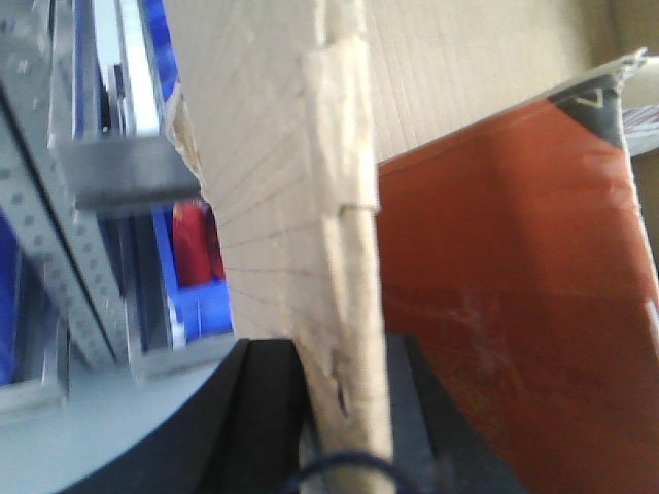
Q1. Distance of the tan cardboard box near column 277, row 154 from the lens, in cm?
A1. It's 10.1 centimeters away.

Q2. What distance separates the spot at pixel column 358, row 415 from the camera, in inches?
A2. Maybe 2.8 inches.

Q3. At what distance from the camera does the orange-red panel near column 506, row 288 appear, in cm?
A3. Roughly 16.0 centimeters from the viewpoint.

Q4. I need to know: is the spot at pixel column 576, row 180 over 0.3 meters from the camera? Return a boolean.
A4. False

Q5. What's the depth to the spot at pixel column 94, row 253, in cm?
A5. 73.5 centimeters or so.

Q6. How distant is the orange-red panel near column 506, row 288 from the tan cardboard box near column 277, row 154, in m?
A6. That's roughly 0.096 meters.

